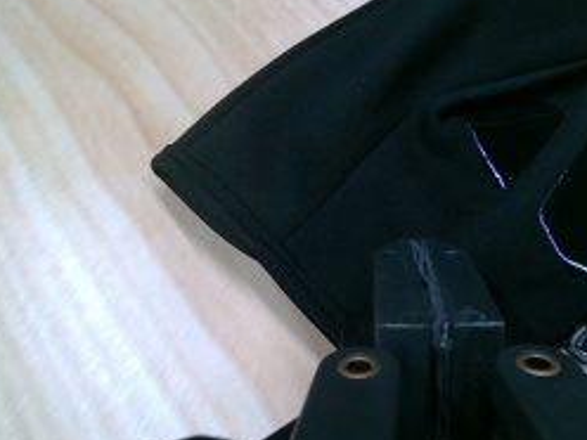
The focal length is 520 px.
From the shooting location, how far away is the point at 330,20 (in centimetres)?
15.7

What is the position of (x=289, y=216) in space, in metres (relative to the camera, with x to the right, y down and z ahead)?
(0.000, -0.001, 0.111)

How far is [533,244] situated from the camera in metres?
0.09

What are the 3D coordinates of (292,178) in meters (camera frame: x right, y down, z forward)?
(0.000, -0.009, 0.117)

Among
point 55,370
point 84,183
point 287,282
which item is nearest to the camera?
point 287,282

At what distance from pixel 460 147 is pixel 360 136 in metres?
0.02

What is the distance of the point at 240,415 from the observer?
0.359 feet

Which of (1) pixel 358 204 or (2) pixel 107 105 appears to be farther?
(2) pixel 107 105

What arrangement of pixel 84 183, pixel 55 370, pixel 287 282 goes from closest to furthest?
1. pixel 287 282
2. pixel 55 370
3. pixel 84 183

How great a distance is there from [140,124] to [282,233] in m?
0.06

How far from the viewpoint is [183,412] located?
4.40 inches

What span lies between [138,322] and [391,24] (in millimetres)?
101

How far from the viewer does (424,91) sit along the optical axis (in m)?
0.13

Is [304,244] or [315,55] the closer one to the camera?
[304,244]

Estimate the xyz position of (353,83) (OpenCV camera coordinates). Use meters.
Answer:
(0.016, -0.034, 0.131)

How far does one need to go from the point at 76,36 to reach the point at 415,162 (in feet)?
0.38

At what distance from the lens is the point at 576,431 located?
0.05 m

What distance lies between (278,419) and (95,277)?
0.06m

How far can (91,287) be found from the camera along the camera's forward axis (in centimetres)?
12.9

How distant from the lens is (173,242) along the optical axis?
131 millimetres

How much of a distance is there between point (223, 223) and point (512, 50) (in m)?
0.09

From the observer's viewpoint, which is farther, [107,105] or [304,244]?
[107,105]

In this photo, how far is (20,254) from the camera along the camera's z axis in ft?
0.45
